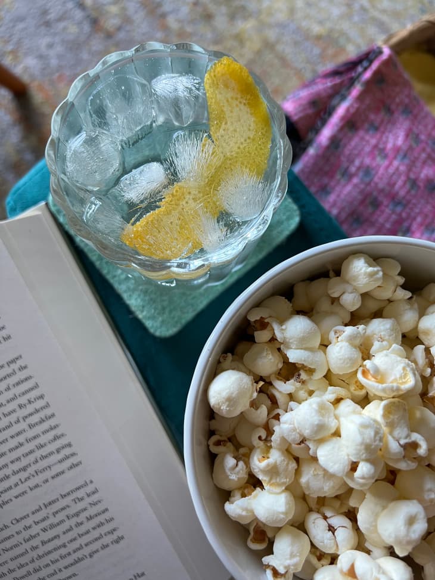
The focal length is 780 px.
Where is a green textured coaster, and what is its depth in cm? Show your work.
Position in the image: (180, 298)
Opposite edges: (120, 293), (295, 229)
Apparent span = √((295 - 120)² + (293 - 229)²) = 186 px
Actual span ≈ 8.2 cm
Depth = focal length · actual span / apparent span = 780 · 8.2 / 186 = 34.4 cm
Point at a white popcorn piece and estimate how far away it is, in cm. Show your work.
Position in the image: (399, 436)
Opposite edges: (388, 399), (410, 468)
Apparent span = √((410 - 388)² + (468 - 399)²) = 72 px
Actual span ≈ 2.5 cm
Depth = focal length · actual span / apparent span = 780 · 2.5 / 72 = 27.1 cm
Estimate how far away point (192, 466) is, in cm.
26.9
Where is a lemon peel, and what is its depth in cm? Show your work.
Position in the image: (229, 157)
Opposite edges: (158, 259), (254, 83)
Apparent span = √((254 - 158)² + (259 - 83)²) = 200 px
Actual span ≈ 7.9 cm
Depth = focal length · actual span / apparent span = 780 · 7.9 / 200 = 30.8 cm
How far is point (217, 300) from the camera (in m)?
0.341
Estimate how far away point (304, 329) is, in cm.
27.9
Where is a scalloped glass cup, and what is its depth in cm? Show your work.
Position in the image: (138, 137)
Opposite edges: (97, 65), (218, 282)
Apparent span = √((218 - 97)² + (282 - 65)²) = 248 px
Actual span ≈ 10.3 cm
Depth = focal length · actual span / apparent span = 780 · 10.3 / 248 = 32.4 cm
